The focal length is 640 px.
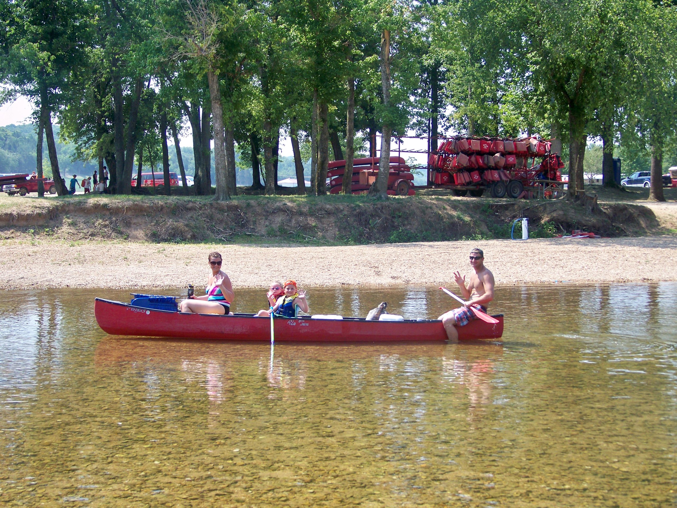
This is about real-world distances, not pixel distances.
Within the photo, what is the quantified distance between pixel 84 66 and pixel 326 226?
12.9 metres

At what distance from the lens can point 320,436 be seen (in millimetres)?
6340

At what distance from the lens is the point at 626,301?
1428cm

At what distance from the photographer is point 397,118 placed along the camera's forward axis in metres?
25.0

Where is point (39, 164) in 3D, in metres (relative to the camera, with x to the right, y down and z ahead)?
(-13.90, -4.14, 29.75)

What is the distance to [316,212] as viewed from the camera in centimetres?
2481

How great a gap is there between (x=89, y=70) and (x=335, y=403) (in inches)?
995

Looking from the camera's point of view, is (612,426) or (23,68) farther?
(23,68)

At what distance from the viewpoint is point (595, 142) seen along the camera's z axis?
111 feet

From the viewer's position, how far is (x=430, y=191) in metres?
33.2

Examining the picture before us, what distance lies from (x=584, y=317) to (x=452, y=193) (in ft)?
64.1

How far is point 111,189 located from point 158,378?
1019 inches

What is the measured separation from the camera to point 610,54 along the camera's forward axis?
22.8 m

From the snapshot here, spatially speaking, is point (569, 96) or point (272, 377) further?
point (569, 96)

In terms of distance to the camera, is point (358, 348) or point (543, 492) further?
point (358, 348)

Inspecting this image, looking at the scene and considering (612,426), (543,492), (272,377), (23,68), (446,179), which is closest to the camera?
(543,492)

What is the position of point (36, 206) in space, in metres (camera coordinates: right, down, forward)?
(-10.23, -1.60, 21.75)

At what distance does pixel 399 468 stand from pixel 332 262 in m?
13.6

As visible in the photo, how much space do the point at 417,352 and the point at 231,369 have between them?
119 inches

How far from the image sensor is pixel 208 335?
11.0 meters

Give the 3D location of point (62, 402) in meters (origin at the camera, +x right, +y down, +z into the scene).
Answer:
(-3.23, 1.74, 7.51)

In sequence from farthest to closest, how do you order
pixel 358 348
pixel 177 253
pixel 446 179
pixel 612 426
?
pixel 446 179 > pixel 177 253 > pixel 358 348 > pixel 612 426

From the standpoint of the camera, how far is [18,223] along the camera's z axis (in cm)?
2111
